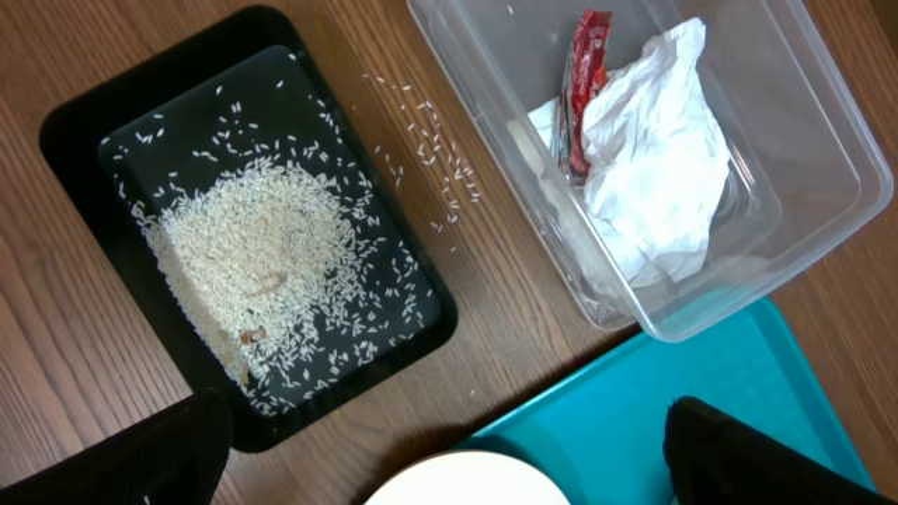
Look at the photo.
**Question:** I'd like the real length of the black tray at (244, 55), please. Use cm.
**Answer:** 27.6 cm

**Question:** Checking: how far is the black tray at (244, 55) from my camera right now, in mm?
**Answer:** 340 mm

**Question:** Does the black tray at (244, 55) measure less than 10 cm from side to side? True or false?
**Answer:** false

